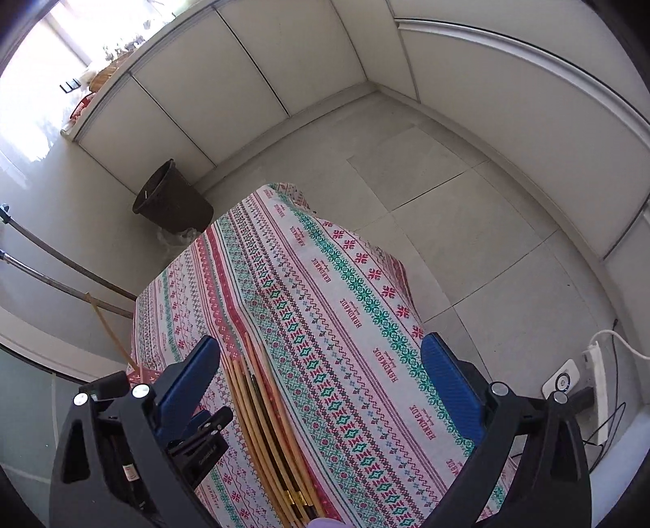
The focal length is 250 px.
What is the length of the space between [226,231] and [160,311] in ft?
0.71

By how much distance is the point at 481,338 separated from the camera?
0.41 metres

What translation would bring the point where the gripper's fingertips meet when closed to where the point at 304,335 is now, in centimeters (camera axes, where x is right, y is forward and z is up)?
(-2.0, 16.0, -4.3)

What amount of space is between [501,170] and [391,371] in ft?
2.20

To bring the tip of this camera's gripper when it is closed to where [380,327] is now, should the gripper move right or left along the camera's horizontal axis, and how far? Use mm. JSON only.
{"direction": "right", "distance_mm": 62}

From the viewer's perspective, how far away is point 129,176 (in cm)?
85.1

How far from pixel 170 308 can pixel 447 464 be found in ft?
1.62

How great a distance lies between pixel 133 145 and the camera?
2.484 ft

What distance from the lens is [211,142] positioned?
0.92 m

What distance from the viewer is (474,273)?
1.559 feet

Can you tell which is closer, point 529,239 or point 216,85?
point 529,239

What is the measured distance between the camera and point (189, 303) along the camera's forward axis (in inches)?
15.46

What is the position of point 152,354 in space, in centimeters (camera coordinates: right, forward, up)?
(-32.6, 38.6, -16.8)

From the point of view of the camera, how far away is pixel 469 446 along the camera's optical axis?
15.7 centimetres

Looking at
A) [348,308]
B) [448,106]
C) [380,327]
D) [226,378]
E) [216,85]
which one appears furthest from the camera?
[216,85]

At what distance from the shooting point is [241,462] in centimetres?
23.8

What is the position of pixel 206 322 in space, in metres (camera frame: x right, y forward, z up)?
(-0.177, 0.354, -0.083)

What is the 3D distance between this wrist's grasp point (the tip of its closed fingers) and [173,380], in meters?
0.08

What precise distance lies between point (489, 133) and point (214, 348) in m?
0.71

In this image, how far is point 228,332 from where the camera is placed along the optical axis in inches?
13.12

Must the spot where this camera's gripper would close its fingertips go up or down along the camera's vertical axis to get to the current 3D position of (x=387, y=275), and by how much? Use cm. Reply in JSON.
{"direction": "up", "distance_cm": 2.7}

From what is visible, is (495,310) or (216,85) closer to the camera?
(495,310)

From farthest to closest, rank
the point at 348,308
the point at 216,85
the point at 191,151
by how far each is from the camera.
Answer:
the point at 191,151 → the point at 216,85 → the point at 348,308

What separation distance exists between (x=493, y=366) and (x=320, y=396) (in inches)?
14.47

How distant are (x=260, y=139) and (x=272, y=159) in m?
0.12

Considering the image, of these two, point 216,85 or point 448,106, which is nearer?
point 448,106

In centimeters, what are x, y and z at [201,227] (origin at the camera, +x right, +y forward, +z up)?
(-49.5, 94.8, 16.9)
